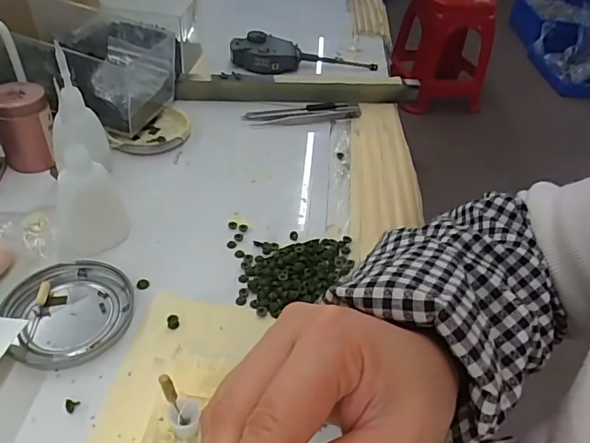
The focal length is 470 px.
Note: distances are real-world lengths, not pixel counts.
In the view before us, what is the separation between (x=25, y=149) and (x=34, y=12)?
20.8 centimetres

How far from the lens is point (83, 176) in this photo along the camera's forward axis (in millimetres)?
316

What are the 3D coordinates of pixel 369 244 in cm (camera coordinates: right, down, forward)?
(5.9, 1.8, 37.2)

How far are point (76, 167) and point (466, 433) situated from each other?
0.272 metres

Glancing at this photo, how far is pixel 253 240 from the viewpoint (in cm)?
37.1

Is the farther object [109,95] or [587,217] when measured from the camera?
[109,95]

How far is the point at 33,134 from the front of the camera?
0.398 m

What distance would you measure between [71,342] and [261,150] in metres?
0.247

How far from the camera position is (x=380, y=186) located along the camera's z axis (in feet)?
1.422

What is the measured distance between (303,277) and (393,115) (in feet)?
0.949

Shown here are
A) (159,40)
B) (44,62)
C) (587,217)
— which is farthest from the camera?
(159,40)

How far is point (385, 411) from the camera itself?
0.171 metres

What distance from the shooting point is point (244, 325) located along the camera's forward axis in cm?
31.3

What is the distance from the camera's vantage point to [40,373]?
0.277 metres

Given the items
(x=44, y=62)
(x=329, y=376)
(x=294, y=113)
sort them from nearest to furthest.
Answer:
(x=329, y=376) < (x=44, y=62) < (x=294, y=113)

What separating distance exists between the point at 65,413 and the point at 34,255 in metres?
0.110

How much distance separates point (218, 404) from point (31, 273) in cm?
21.3

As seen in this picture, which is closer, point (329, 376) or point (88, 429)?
point (329, 376)

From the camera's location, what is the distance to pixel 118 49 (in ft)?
1.603

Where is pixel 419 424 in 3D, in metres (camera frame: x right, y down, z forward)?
(0.044, 0.072, 0.169)

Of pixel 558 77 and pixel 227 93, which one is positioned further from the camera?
pixel 558 77

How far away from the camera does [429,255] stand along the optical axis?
0.249m

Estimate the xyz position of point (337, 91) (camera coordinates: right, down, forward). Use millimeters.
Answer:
(49, -149, 545)
